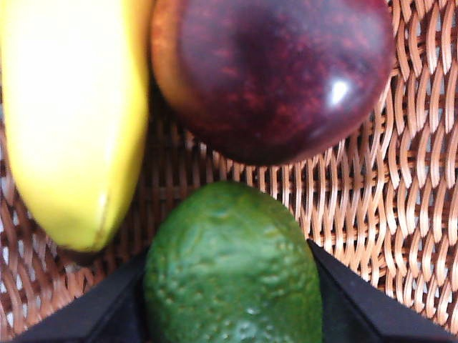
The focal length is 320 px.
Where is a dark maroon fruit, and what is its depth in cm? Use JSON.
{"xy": [273, 72], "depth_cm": 7.5}
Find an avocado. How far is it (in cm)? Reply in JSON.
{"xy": [233, 271], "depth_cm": 7.8}
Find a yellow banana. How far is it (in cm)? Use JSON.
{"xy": [72, 107], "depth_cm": 8.7}
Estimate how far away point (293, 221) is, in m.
0.098
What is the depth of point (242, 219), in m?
0.086
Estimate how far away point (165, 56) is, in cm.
8.6
